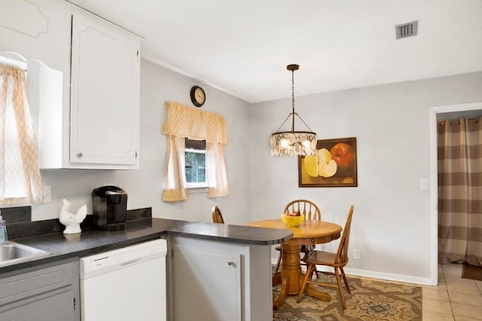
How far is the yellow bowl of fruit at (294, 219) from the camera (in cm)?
311.1
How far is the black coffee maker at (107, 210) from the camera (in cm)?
226.4
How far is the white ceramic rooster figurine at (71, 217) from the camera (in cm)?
208.8
